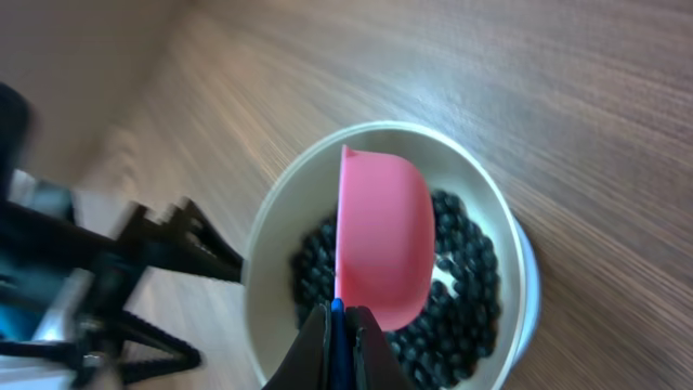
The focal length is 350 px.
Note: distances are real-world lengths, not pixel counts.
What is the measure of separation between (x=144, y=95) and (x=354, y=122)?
58.3 centimetres

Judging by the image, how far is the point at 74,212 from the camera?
0.806m

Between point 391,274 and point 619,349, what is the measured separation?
0.530 ft

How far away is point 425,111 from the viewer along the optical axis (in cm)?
30.5

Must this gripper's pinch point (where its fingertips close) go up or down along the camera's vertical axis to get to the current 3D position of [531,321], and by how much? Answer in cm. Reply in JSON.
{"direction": "down", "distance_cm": 4.1}

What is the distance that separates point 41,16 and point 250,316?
2.457ft

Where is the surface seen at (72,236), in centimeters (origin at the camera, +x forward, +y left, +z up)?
(21.7, 16.9, -2.7)

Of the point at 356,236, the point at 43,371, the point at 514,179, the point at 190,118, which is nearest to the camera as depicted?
the point at 356,236

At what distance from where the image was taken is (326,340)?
2.86 inches

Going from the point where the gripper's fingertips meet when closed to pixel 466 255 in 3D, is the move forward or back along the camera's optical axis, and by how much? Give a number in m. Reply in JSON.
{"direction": "forward", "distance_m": 0.109}

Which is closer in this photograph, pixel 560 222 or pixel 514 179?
pixel 560 222

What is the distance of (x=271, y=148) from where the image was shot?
0.419m

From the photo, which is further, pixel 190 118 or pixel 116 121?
pixel 116 121

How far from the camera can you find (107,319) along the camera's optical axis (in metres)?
0.212

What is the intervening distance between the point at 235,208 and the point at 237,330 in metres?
0.141

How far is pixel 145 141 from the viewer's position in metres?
0.658

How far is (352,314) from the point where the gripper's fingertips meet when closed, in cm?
1.1

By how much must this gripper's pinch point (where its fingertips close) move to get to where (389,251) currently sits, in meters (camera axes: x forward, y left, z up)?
(0.026, -0.016, 0.015)

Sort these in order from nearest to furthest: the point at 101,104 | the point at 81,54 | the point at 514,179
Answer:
the point at 514,179
the point at 81,54
the point at 101,104

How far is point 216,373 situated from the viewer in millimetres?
375

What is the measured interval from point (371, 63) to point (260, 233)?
22.1 centimetres

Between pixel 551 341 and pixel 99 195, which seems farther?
pixel 99 195

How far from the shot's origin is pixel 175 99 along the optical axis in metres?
0.623

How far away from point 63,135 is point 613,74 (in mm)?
937

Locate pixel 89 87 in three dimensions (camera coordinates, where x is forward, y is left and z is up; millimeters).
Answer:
(723, 527, 222)

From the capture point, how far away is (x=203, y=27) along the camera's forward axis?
640 mm

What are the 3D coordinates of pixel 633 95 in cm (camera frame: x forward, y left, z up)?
(21.6, -18.1, 6.1)
